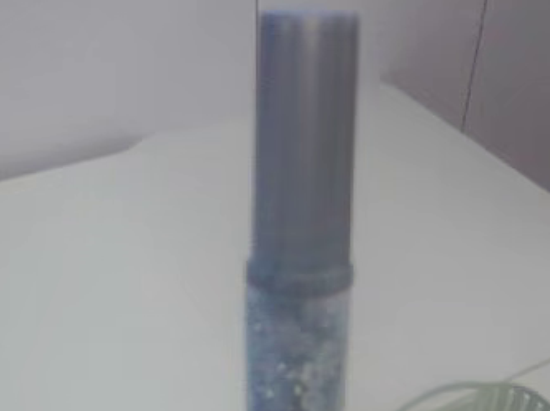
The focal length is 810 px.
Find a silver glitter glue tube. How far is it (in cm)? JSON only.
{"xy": [309, 48], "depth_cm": 8.8}
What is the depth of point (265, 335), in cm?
9.8
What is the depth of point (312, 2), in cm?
111.1
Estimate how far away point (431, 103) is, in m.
1.324
